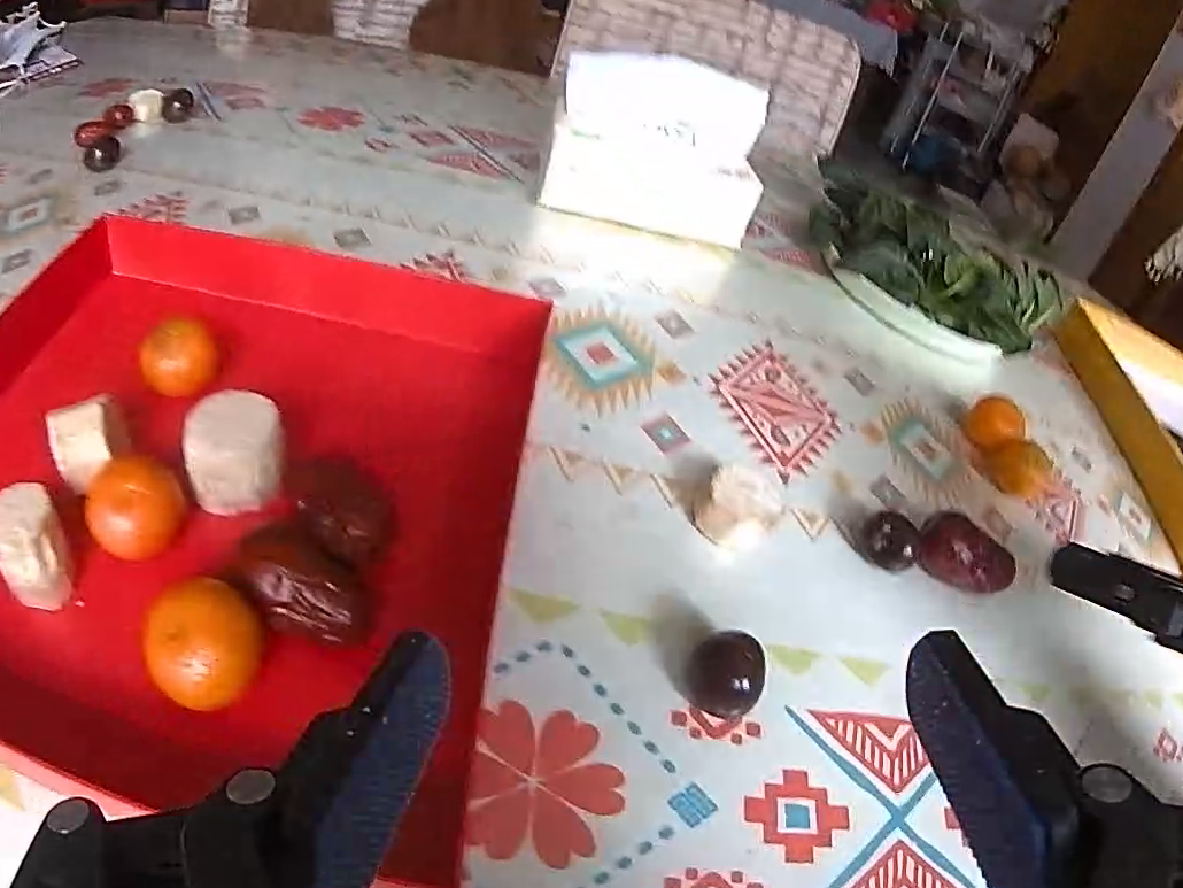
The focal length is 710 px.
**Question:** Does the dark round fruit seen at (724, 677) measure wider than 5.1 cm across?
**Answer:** no

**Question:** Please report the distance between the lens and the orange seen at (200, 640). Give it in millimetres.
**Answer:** approximately 147 mm

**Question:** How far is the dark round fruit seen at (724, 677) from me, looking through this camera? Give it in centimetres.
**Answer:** approximately 21.0 cm

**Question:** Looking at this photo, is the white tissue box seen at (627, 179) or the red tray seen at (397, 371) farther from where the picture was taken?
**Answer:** the white tissue box

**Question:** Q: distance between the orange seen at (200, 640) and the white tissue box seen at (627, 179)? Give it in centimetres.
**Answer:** approximately 35.5 cm

